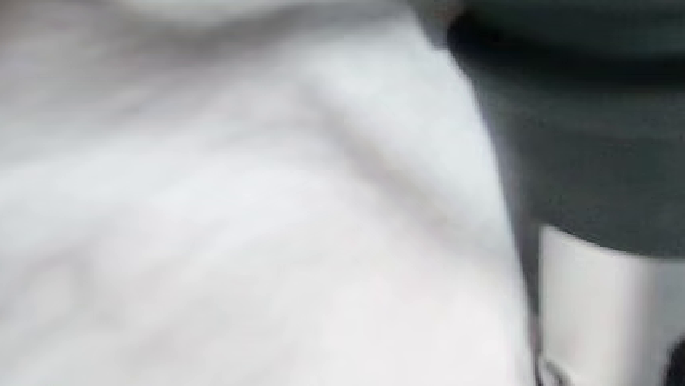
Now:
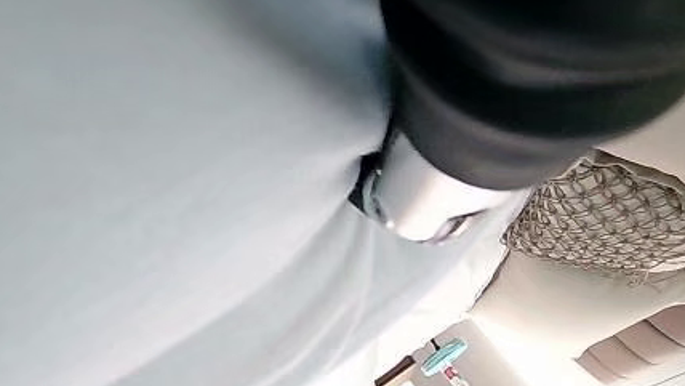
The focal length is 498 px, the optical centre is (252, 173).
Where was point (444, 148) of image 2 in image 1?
on the gripper
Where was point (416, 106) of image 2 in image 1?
on the gripper
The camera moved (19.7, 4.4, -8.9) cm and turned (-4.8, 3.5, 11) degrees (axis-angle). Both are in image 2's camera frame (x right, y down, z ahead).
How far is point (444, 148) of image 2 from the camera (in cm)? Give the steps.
Same point in image 1: it moves with the camera, so can't triangulate
Estimated depth ≈ 10.7 cm
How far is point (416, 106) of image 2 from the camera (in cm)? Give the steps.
Same point in image 1: it moves with the camera, so can't triangulate
Estimated depth ≈ 10.4 cm
